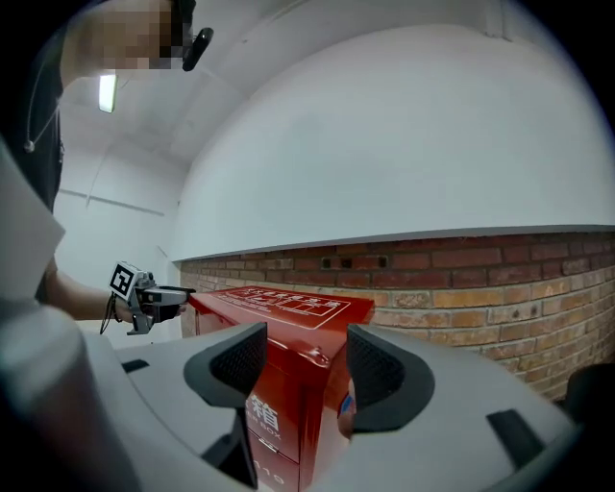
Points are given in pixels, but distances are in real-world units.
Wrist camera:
dist pixel (273, 156) to pixel (230, 262)	71.0 cm
pixel (284, 139) distance from pixel (402, 318)	83.4 cm
measured depth of the box seen at (288, 312)	16.8 cm
true distance pixel (311, 358) to the box seen at (288, 312)	7.4 cm
Euclidean pixel (340, 140)–pixel (225, 214)	69.1 cm
farther of pixel (225, 214) and pixel (311, 358)	pixel (225, 214)
